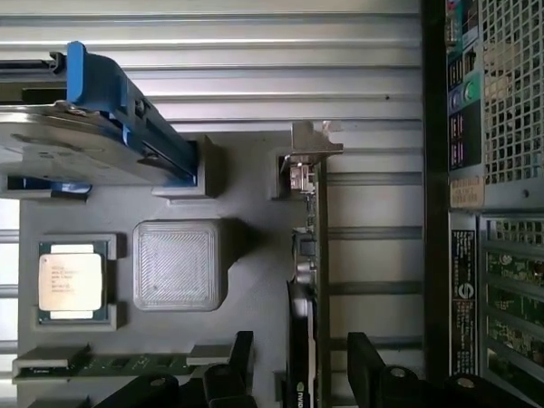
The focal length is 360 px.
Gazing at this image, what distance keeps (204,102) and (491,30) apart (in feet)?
0.604

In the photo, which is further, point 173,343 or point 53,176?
point 173,343

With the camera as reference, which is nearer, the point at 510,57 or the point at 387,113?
the point at 510,57

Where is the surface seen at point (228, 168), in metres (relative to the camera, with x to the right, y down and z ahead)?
(-0.030, -0.025, 0.253)

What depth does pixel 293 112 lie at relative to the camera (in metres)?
0.260

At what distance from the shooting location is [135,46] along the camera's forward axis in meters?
0.265

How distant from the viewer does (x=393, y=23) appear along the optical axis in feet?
0.858

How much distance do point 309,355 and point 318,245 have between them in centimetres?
5.4

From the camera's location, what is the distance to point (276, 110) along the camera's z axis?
0.855ft

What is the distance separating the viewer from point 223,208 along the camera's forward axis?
25.2 centimetres

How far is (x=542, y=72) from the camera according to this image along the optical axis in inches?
6.15

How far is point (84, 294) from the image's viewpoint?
23.4 centimetres

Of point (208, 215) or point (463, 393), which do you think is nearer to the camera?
point (463, 393)

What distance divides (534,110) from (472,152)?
5.2cm

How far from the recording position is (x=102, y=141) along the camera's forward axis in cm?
12.7

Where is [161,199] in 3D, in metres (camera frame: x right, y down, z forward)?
(-0.078, -0.004, 0.252)

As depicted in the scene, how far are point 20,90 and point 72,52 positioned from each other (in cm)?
2.4

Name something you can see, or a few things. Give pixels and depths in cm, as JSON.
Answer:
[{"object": "grey holder tray", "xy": [251, 196], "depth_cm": 25.2}, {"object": "memory stick", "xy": [93, 366], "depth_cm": 23.0}, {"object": "gpu", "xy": [316, 256], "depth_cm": 17.7}, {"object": "square silver chip", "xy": [70, 280], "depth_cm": 23.4}]
